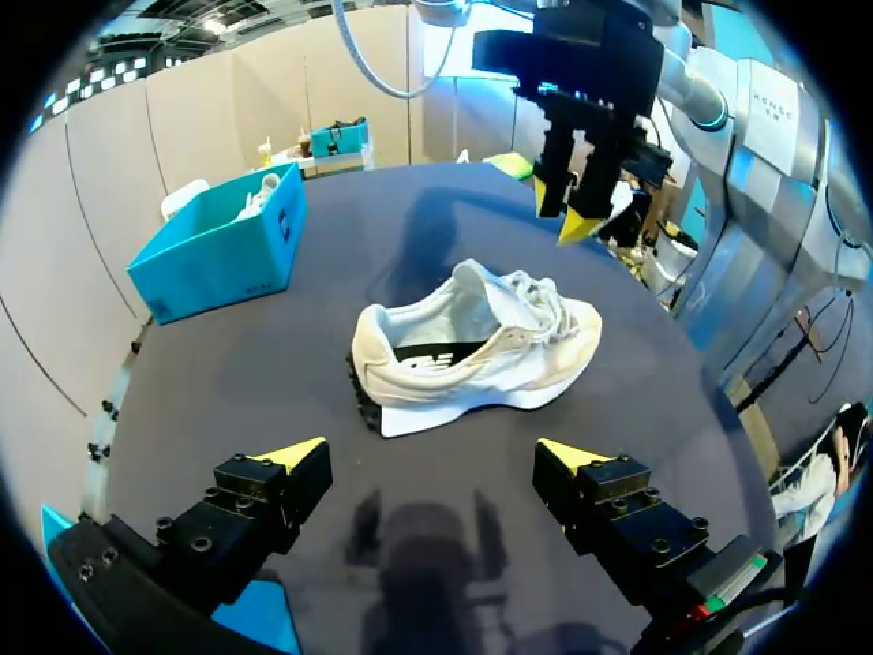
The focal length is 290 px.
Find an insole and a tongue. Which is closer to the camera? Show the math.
Insole: at (423, 355), depth ≈ 28.3 cm
Tongue: at (471, 276), depth ≈ 25.0 cm
Compare the depths: 25.0 < 28.3
Closer: tongue
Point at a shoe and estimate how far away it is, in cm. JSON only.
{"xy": [493, 340], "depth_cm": 21.3}
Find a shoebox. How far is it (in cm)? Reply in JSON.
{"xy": [344, 137], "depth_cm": 128.4}
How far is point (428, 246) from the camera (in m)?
0.507
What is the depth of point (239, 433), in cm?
25.7
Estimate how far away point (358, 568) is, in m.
0.179
